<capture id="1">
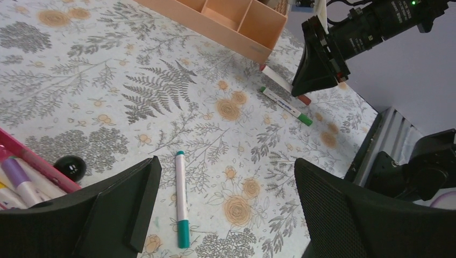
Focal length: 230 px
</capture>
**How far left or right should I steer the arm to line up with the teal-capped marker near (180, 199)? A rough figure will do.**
Left 58 mm.

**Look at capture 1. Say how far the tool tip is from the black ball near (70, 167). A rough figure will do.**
186 mm.

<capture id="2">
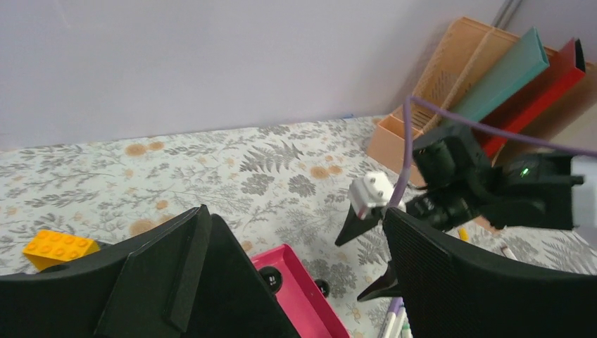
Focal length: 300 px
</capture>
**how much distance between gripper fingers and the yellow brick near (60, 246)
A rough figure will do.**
347 mm.

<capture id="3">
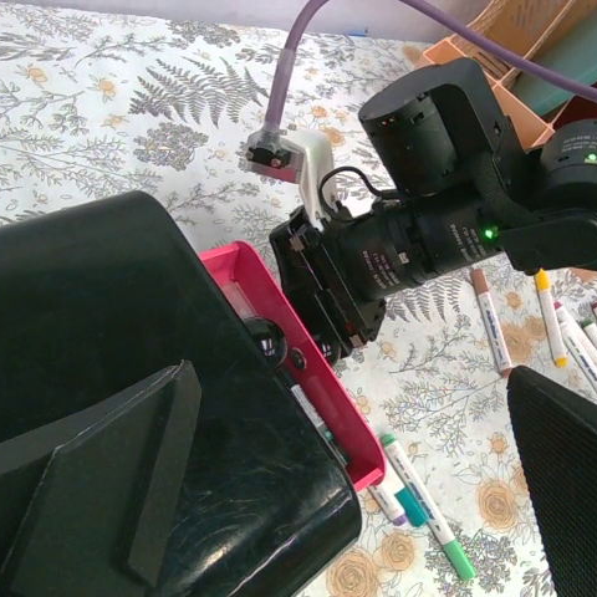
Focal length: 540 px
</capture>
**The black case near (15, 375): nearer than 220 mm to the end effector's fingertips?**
Yes.

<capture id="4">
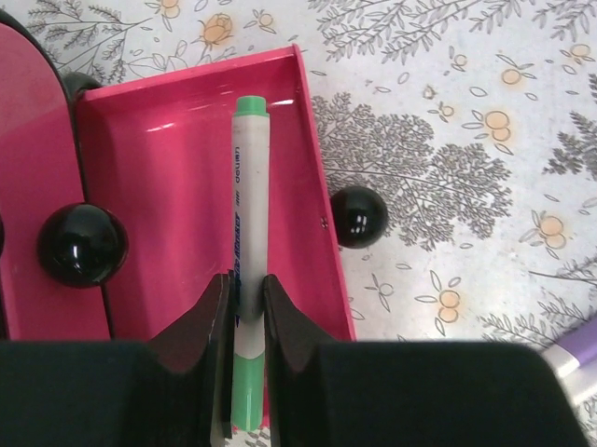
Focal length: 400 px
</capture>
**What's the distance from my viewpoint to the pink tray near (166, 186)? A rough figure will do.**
230 mm.

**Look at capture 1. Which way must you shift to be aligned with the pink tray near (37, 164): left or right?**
Left.

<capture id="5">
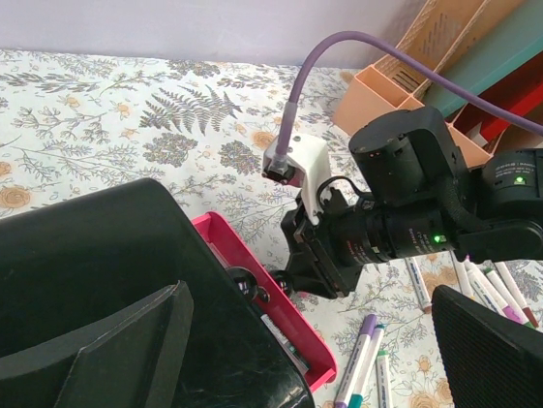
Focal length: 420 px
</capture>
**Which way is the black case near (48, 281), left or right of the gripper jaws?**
Left.

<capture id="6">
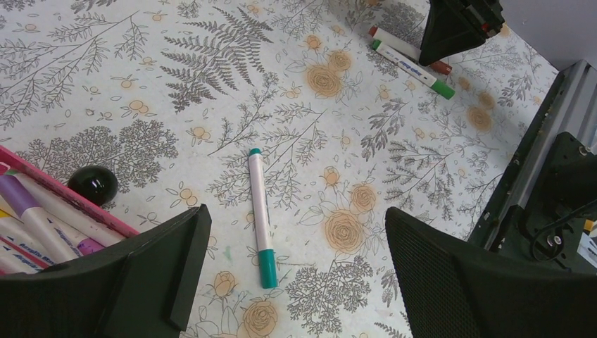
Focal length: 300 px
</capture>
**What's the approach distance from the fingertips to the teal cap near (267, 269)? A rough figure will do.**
15 mm.

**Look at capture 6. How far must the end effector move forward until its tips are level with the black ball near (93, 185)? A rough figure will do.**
46 mm.

